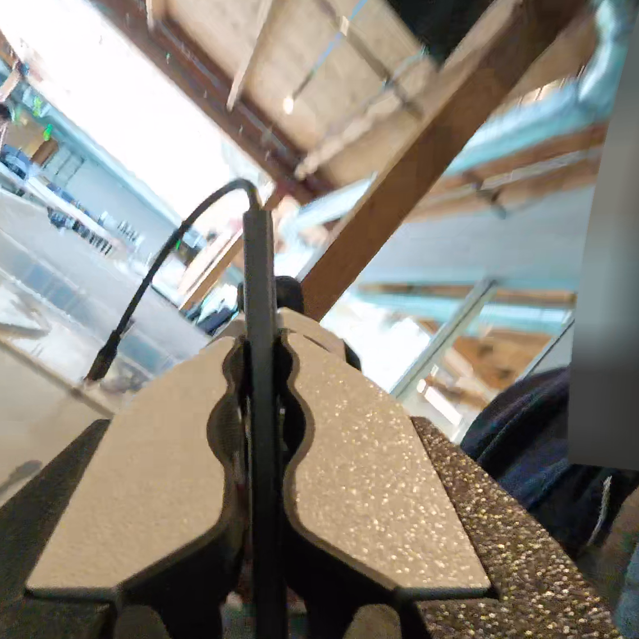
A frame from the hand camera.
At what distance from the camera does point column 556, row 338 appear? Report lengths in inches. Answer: 102.2
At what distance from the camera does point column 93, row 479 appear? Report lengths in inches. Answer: 2.8
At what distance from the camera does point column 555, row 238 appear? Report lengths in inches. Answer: 129.1
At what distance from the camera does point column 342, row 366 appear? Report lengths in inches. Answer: 4.4
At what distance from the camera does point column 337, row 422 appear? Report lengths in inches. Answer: 3.6
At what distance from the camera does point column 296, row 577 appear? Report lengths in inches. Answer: 2.7
